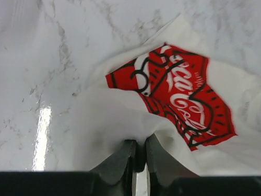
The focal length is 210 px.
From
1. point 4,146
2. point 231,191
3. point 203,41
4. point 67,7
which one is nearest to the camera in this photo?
point 231,191

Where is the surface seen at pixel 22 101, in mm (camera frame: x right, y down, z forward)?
(-190, 6, 369)

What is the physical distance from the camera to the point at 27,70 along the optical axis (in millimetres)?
374

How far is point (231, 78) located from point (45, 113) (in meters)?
0.41

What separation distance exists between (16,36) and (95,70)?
145mm

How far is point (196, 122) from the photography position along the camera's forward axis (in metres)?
0.44

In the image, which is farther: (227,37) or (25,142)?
(227,37)

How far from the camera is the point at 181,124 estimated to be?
0.42 metres

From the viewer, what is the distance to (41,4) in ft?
1.26

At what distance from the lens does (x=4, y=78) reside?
0.36 m

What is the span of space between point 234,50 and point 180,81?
17.8 cm

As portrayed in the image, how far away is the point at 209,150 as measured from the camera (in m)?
0.39

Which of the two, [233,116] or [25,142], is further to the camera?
[233,116]

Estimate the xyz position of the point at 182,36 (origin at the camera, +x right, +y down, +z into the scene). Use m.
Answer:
(0.116, -0.134, 0.450)

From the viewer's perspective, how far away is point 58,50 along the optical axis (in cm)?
38.8

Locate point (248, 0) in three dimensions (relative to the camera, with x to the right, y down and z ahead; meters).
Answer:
(0.294, -0.241, 0.499)

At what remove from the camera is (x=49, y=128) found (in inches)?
14.85

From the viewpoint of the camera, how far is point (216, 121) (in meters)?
0.45

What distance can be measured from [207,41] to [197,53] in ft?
0.13

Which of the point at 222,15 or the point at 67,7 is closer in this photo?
the point at 67,7

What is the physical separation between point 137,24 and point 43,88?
22.3 centimetres

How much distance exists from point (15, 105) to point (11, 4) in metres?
0.17

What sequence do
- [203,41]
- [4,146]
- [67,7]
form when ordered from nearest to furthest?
[4,146] < [67,7] < [203,41]
